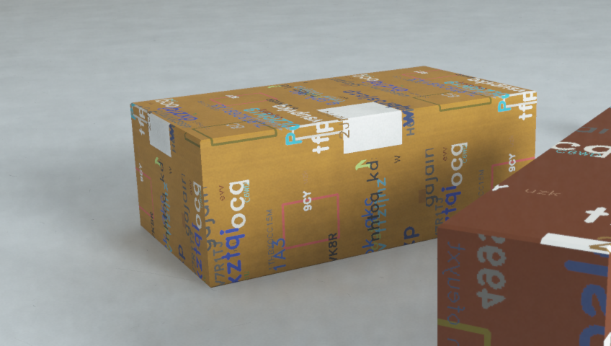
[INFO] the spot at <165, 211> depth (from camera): 42.8 cm
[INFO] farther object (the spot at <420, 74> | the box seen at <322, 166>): the spot at <420, 74>
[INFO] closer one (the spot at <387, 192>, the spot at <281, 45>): the spot at <387, 192>
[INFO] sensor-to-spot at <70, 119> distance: 72.3 cm
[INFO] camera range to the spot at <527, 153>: 45.0 cm
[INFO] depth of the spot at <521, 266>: 20.1 cm
